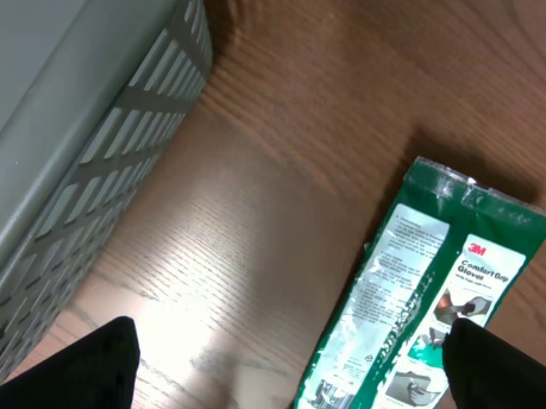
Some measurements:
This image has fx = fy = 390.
[request] What's the sideways correction so the jaws line up with the green package? Roughly is fine. Reply in plain English.
[reply] 0.15 metres right to line up with the green package.
[request] How far forward is the green package, measured from the fingertips along where the gripper points? Roughly is fine. Reply in plain English.
[reply] The green package: 0.22 metres.
